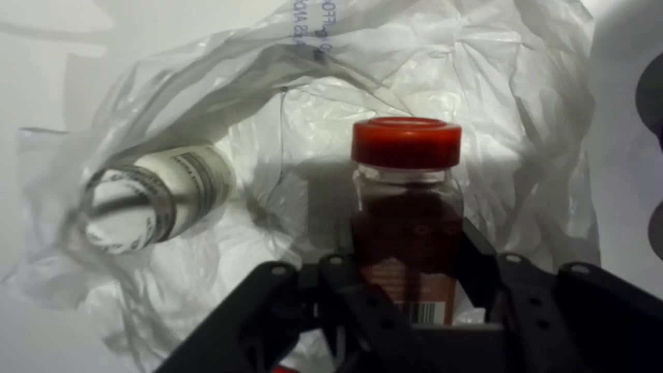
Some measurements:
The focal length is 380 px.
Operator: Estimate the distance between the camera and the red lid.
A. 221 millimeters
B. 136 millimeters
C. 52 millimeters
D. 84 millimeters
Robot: B
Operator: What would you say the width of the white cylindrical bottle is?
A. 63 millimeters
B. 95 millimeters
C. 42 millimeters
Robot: C
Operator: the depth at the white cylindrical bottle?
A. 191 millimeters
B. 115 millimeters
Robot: A
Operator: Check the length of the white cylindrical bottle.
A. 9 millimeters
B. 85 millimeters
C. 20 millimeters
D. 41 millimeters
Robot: B
